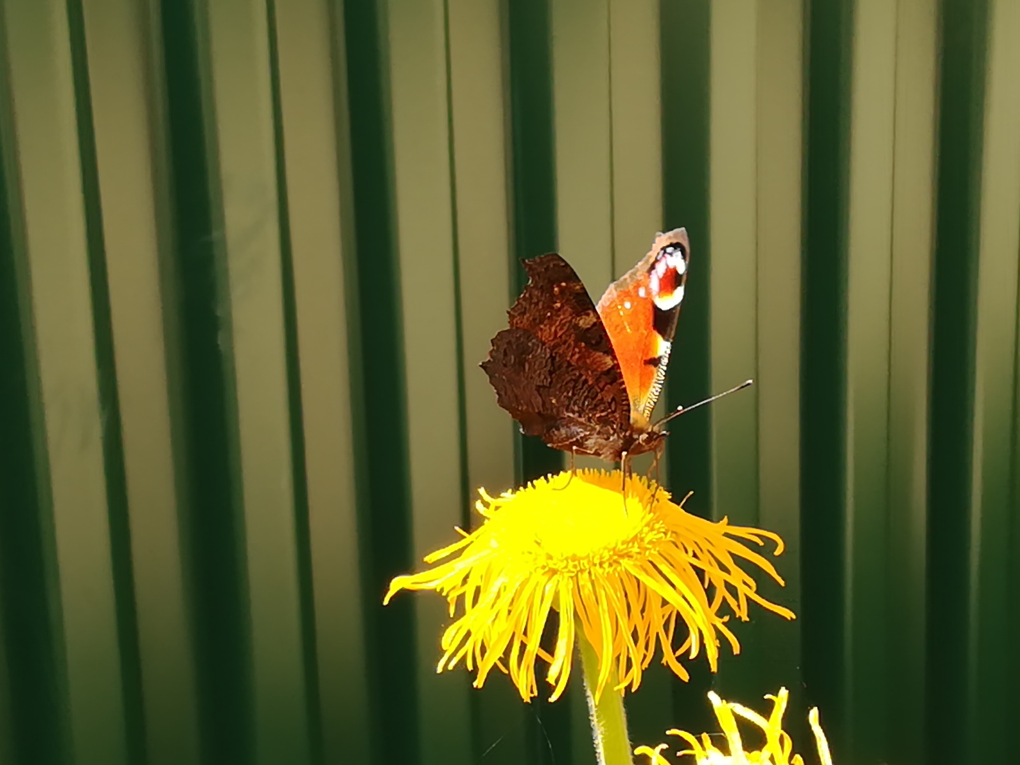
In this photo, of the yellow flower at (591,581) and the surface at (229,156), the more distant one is the surface at (229,156).
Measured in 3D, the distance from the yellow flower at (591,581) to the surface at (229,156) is 0.134 m.
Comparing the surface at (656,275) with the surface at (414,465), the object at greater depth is the surface at (414,465).
